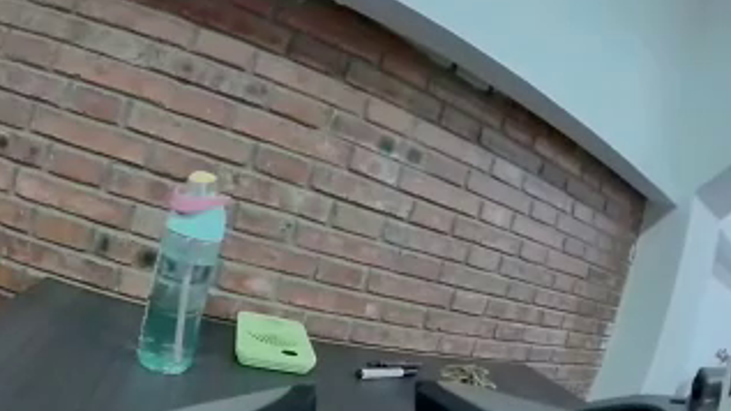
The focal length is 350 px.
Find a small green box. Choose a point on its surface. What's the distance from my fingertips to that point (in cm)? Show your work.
Where the fingertips would meet: at (400, 374), depth: about 11.0 cm
Small green box: at (275, 345), depth: about 55.0 cm
Forward = object depth - fingertip depth = 55.0 - 11.0 = 44.0 cm
Right of the fingertips: about -17.6 cm
Down from the fingertips: about 16.5 cm
Straight-line distance = sqrt(forward^2 + right^2 + down^2) = sqrt(44.0^2 + (-17.6)^2 + 16.5^2) = 50.2 cm
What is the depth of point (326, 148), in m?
0.691
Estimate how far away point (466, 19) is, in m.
0.635
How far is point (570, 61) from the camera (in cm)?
76.5
